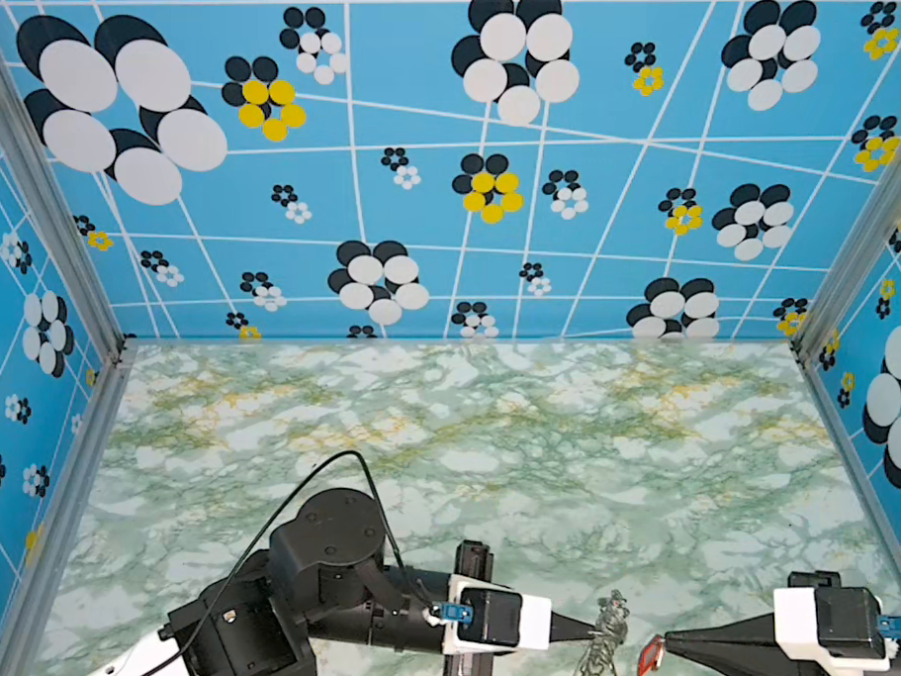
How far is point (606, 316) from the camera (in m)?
1.234
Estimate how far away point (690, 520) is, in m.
1.011
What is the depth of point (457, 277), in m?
1.170
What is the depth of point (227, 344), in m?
1.230
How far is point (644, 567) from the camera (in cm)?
97.0
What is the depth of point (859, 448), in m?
1.131
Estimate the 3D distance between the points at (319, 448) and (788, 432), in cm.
71.0
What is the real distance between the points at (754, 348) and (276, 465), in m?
0.799
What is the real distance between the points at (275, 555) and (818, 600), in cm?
30.2
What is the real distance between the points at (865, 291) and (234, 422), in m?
0.986
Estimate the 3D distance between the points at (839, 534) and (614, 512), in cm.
30.2
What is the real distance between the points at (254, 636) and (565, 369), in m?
0.821
